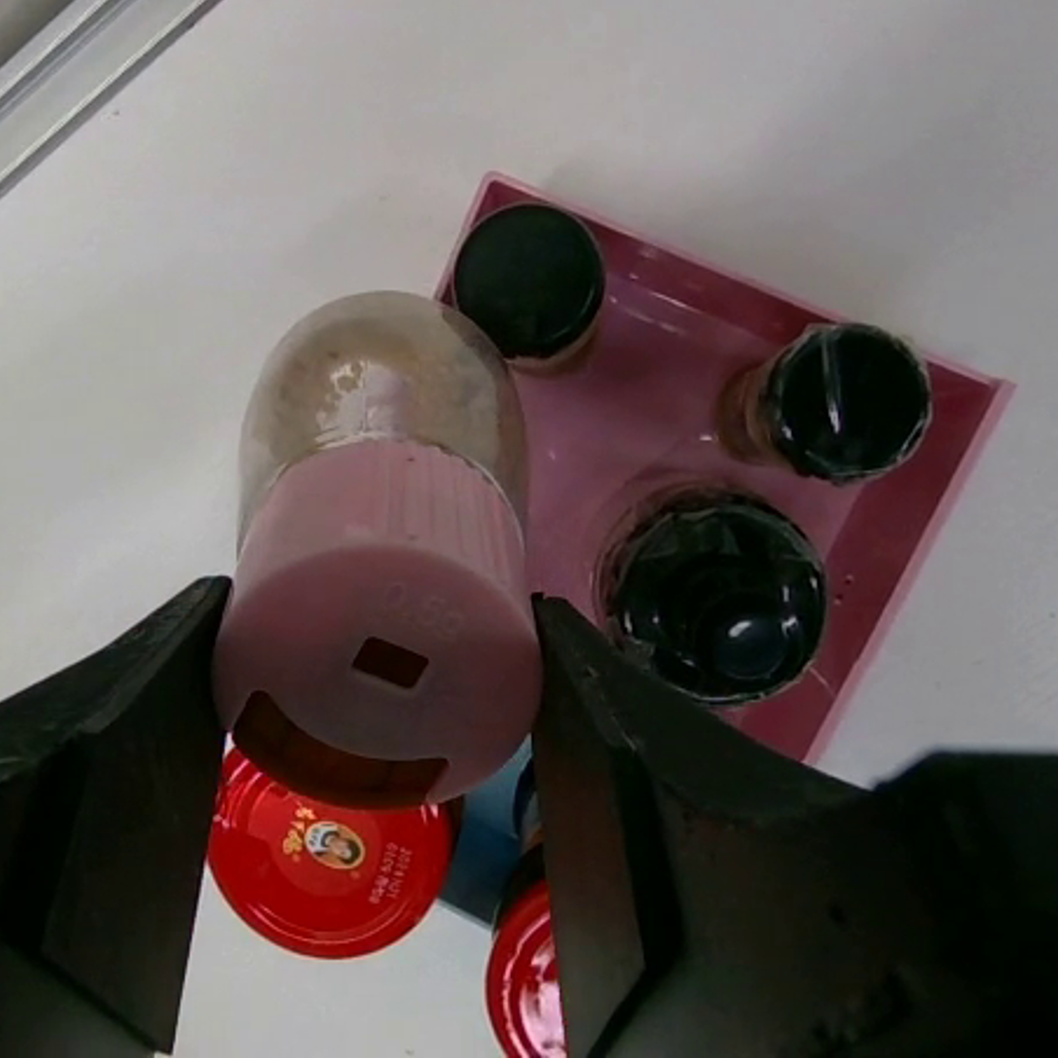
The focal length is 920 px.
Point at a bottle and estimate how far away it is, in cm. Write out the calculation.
Location: (712, 579)
Opposite edges: (618, 531), (812, 653)
Size in pixels = sqrt((812 - 618)^2 + (653 - 531)^2) = 229 px
Real size ≈ 5.8 cm
Distance = focal length * real size / size in pixels = 920 * 5.8 / 229 = 23.3 cm
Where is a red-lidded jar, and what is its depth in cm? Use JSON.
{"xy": [333, 881], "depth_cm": 23.6}
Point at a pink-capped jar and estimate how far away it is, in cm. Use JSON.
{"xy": [375, 647], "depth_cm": 12.2}
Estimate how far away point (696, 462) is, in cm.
34.3
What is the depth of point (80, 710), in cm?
9.1
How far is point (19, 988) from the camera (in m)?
0.072
